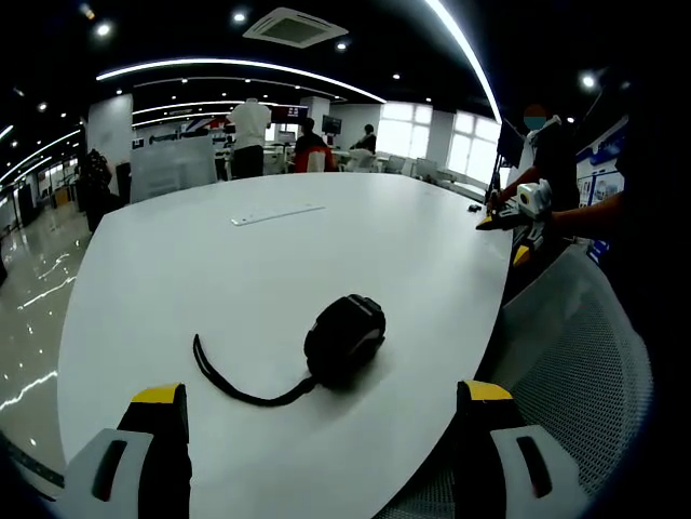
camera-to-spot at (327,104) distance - 6.22 metres.
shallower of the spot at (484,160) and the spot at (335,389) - The spot at (335,389).
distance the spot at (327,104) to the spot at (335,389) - 8.40 metres.
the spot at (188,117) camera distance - 4.55 metres.
